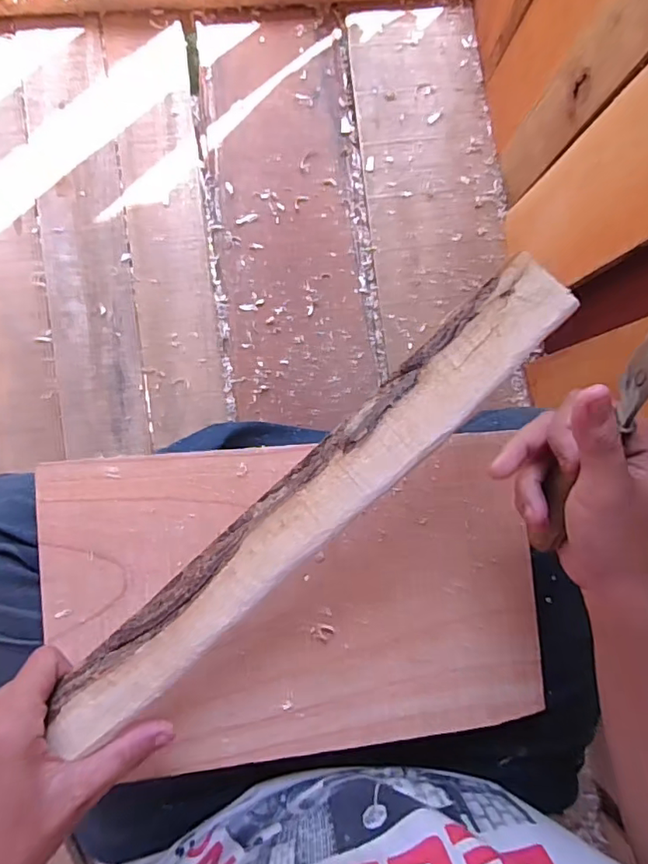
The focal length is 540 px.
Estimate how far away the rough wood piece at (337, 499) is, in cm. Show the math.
Edge pixels: (50, 753), (555, 278)
Actual size ≈ 37.7 cm
Size in pixels = √((555 − 50)² + (753 − 278)²) = 693 px
Depth = focal length × actual size / size in pixels = 540 × 37.7 / 693 = 29.4 cm
